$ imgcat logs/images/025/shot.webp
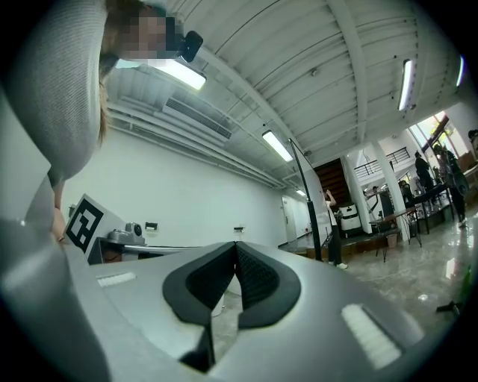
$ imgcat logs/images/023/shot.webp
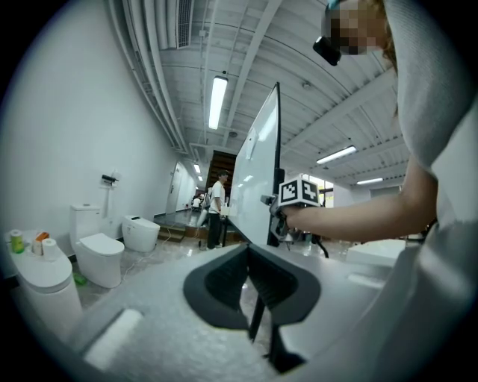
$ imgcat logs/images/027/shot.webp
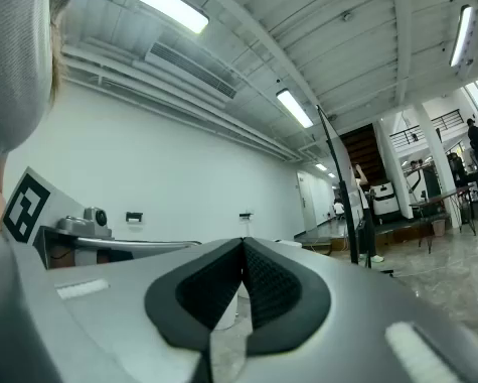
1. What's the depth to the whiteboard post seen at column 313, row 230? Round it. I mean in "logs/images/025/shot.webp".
About 0.6 metres
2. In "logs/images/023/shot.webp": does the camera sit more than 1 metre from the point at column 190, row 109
Yes
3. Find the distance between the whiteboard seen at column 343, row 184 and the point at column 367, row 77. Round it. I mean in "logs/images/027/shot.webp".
About 2.4 metres
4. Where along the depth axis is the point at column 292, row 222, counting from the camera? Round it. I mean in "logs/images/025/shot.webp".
About 4.3 metres
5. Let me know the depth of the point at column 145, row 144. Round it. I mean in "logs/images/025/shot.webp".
About 1.6 metres
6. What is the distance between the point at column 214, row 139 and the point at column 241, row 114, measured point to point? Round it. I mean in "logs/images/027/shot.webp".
About 0.7 metres
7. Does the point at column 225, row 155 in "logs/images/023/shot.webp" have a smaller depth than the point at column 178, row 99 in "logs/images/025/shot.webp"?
No
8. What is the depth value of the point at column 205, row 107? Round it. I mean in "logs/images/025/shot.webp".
About 1.6 metres
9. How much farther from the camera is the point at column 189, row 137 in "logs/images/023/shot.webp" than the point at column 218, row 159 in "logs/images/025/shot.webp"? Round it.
0.5 metres
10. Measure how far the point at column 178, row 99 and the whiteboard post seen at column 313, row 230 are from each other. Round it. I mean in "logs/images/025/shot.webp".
About 2.2 metres
